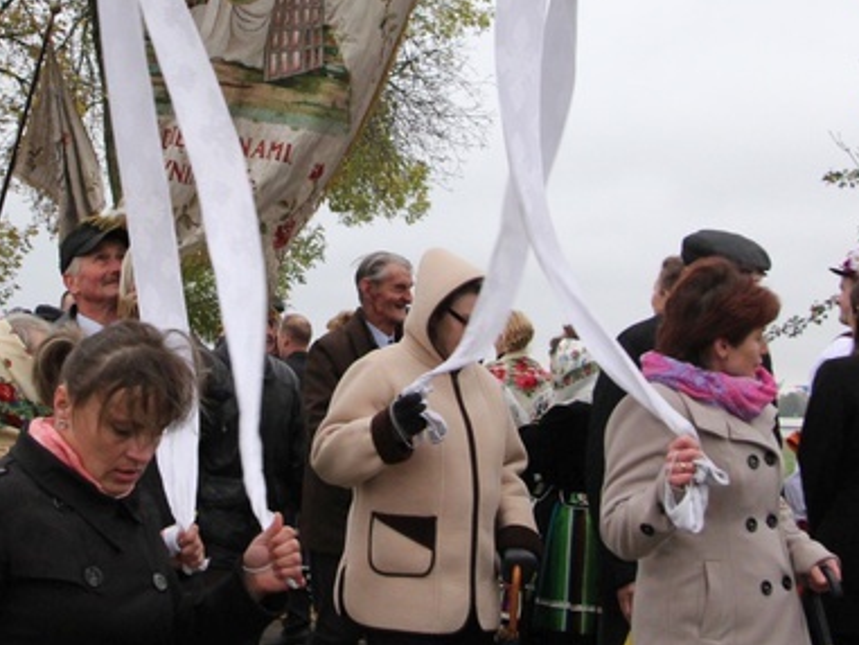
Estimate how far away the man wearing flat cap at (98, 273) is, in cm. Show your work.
Endpoints: (94, 216), (94, 332)
True span ≈ 35.8 cm
Span in the image = 332 − 216 = 116 px
Focal length ≈ 1710 px
Depth = focal length × true span / span in the image = 1710 × 35.8 / 116 = 527.7 cm
